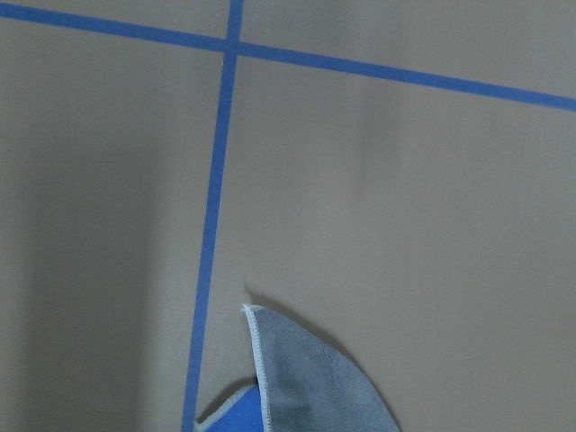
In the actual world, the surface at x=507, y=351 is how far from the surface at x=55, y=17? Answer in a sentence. The vector from the surface at x=507, y=351 to the surface at x=55, y=17 has a length of 45.6 cm.
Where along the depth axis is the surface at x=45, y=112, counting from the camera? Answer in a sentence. From the viewpoint of this photo, the surface at x=45, y=112 is 30.8 cm away.
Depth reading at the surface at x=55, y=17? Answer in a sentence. The camera is separated from the surface at x=55, y=17 by 30.4 cm.
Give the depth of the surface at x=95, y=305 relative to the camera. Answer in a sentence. From where the picture was taken, the surface at x=95, y=305 is about 32.2 cm away.
